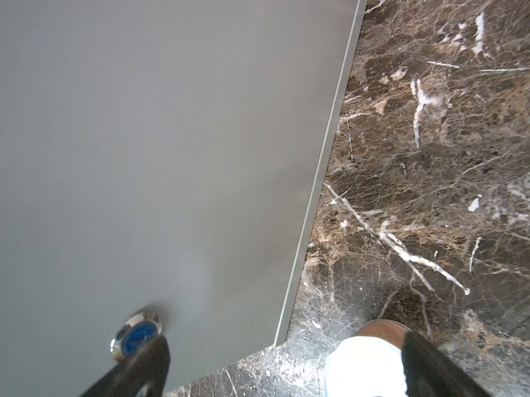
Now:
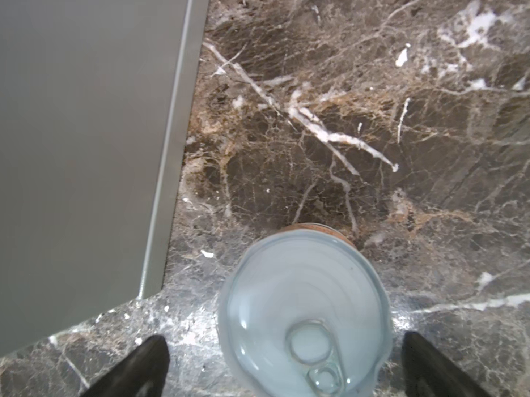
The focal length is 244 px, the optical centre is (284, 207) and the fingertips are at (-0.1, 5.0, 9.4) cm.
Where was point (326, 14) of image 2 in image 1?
[410, 169]
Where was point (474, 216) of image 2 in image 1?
out of view
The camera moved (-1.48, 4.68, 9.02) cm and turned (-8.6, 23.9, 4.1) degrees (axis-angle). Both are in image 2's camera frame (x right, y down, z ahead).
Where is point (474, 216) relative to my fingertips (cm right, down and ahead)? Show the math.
In image 1: out of view, so can't triangulate
Depth ≈ 15.0 cm
Right of the camera = (x − centre x) × depth / focal length = (474 − 284) × 15.0 / 244 = 11.7 cm
Down from the camera = (y − centre y) × depth / focal length = (216 − 207) × 15.0 / 244 = 0.6 cm
Offset = (right, down, depth) − fingertips = (11.7, 0.6, 15.0) − (-0.1, 5.0, 9.4) = (11.8, -4.4, 5.6) cm
If I closed now, would that point be between the fingertips? no
